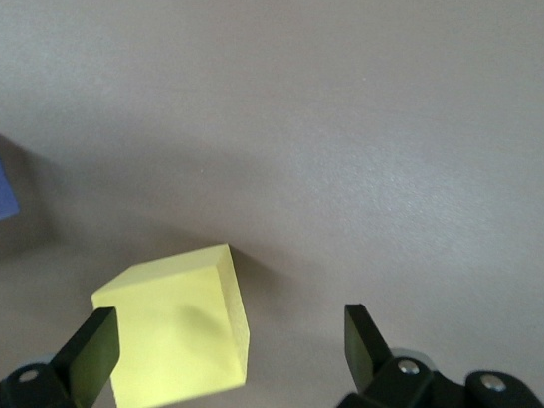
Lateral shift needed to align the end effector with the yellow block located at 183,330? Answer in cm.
2.5 centimeters left, more or less.

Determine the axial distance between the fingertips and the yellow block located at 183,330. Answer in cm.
1.8 centimeters forward.

